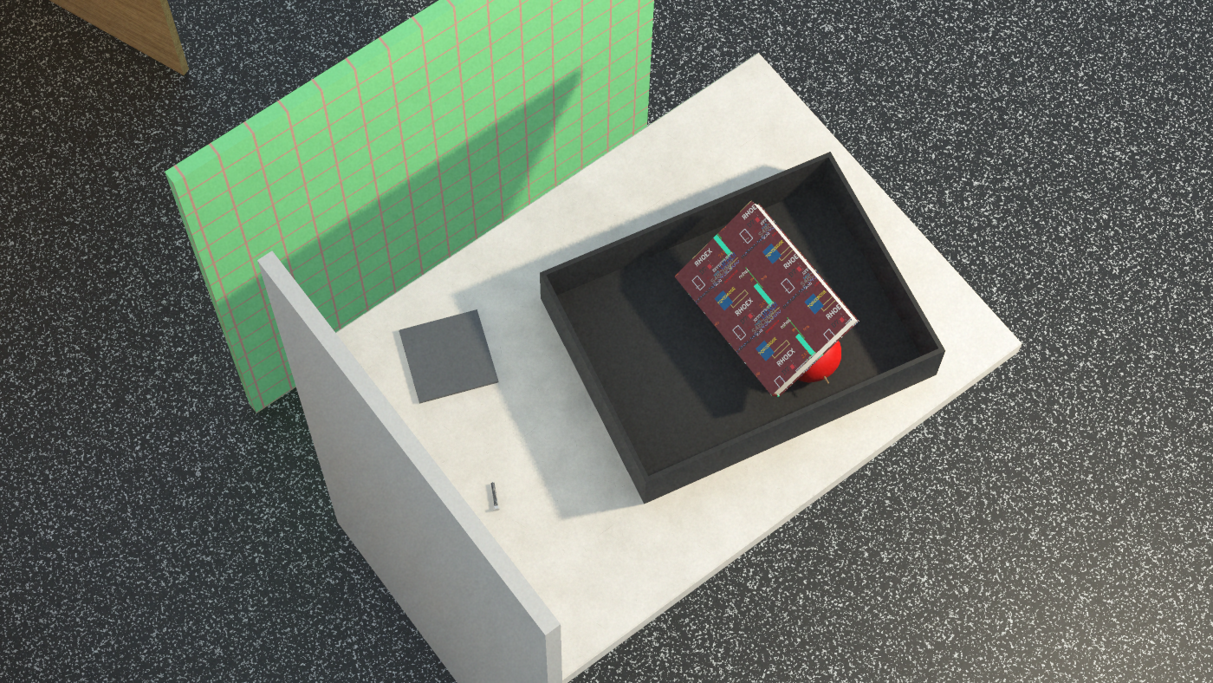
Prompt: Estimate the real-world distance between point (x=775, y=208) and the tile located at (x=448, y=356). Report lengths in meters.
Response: About 0.46 meters apart.

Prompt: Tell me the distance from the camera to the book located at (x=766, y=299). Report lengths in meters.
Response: I'd say 2.65 meters.

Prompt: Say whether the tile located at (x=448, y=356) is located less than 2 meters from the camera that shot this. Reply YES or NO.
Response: NO

